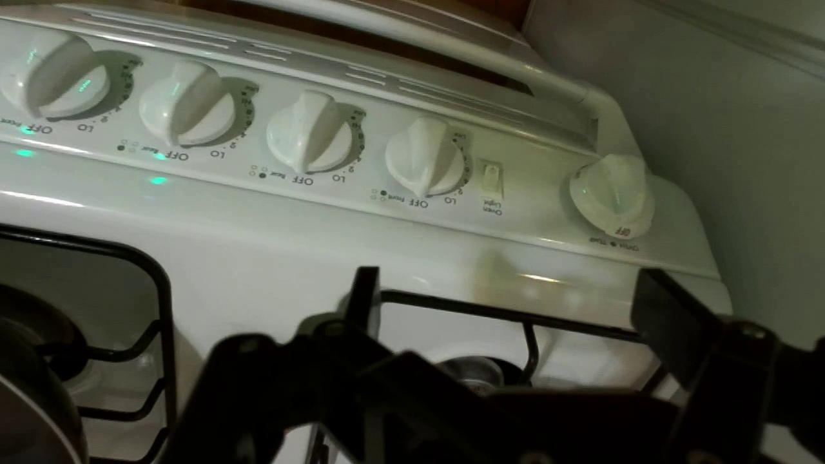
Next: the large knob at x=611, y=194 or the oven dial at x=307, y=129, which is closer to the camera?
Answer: The oven dial.
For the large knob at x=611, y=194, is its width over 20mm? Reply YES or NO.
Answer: YES
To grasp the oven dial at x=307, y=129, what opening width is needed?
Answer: My estimate is 48mm.
